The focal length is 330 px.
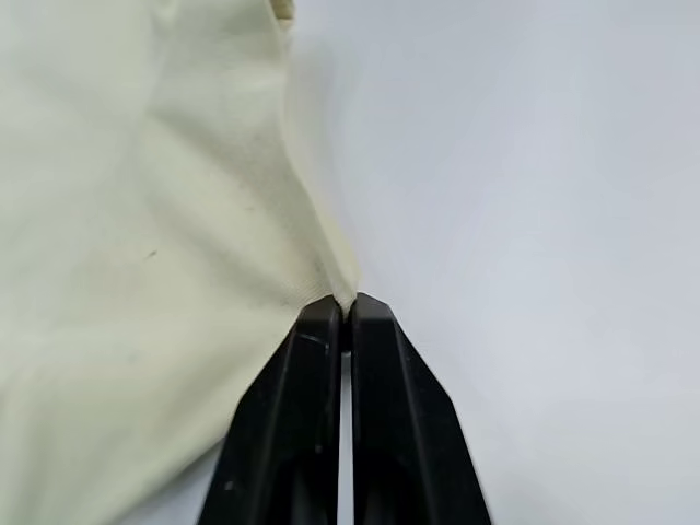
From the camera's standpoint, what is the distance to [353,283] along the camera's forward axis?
9.5 cm

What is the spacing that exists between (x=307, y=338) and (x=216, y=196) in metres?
0.069

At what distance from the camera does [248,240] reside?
10.6 cm

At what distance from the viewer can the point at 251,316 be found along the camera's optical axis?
0.102 meters

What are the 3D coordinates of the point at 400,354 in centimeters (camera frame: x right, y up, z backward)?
(1.1, -1.5, -6.8)

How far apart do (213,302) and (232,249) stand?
0.71 inches

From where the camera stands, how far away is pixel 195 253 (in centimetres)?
11.0

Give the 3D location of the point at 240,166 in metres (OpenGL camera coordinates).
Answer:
(-0.037, 0.039, -0.113)

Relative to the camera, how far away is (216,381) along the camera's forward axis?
9.7 cm

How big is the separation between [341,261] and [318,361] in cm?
3.7

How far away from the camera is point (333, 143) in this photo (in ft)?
0.387

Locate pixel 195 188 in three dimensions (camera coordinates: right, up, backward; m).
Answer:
(-0.054, 0.032, -0.115)

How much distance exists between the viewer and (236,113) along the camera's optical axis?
11.5 cm

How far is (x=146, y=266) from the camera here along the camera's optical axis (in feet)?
0.375

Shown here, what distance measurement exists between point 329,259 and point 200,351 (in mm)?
48

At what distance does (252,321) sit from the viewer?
10.2 centimetres

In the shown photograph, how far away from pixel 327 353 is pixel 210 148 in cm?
9.0
